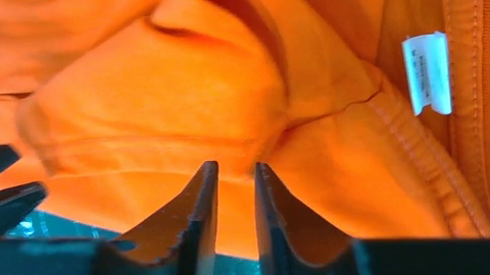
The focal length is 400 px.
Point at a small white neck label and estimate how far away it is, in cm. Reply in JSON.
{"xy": [427, 50], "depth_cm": 13.0}
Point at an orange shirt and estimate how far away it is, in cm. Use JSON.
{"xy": [137, 30], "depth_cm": 17.2}
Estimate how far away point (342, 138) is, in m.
0.15
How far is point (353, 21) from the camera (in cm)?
14.3
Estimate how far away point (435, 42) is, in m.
0.13
